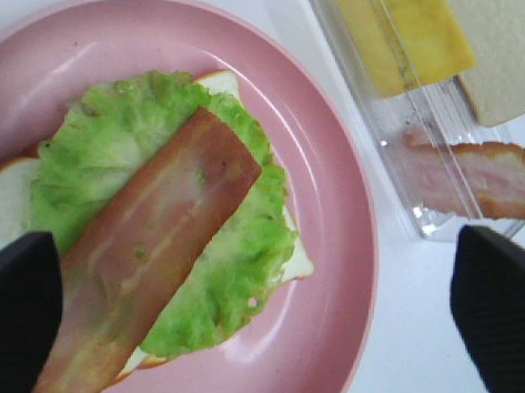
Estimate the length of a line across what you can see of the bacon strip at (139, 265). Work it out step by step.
Actual span: about 4.4 cm
Opposite edges: (87, 228), (176, 291)
Apparent span = sqrt((176 - 87)^2 + (291 - 228)^2) = 109 px
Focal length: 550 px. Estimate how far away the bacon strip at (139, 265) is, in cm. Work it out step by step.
Depth = focal length * actual span / apparent span = 550 * 4.4 / 109 = 22.2 cm
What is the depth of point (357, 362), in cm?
25.8
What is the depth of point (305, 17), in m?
0.335
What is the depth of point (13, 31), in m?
0.205
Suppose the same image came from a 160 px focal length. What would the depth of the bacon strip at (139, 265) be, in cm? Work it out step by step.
Depth = focal length * actual span / apparent span = 160 * 4.4 / 109 = 6.5 cm
